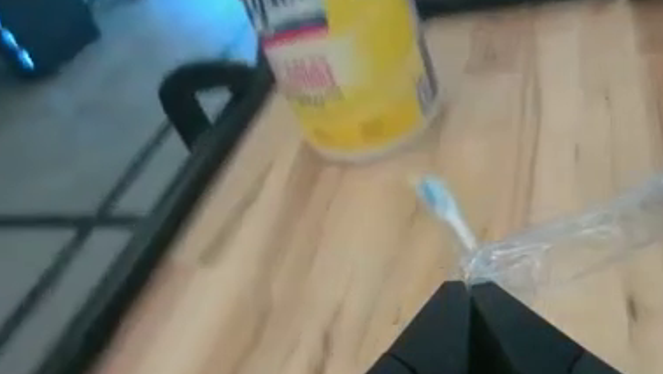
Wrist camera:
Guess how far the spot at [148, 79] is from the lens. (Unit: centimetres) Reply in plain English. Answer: Seen from the camera, the spot at [148, 79] lies at a depth of 278.5 centimetres.
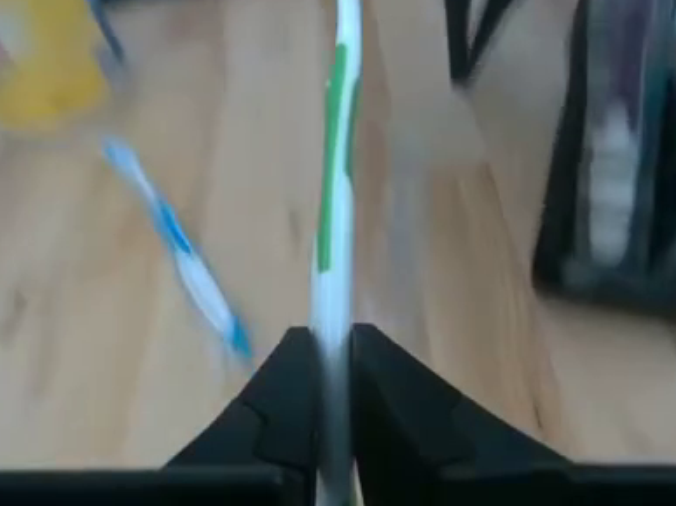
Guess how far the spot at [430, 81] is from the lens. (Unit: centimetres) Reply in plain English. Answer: Seen from the camera, the spot at [430, 81] lies at a depth of 34.8 centimetres.
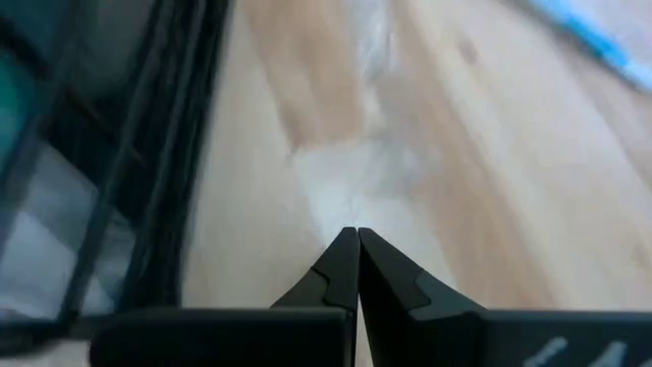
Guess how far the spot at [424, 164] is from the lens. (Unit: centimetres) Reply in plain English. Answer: Seen from the camera, the spot at [424, 164] lies at a depth of 14.0 centimetres.
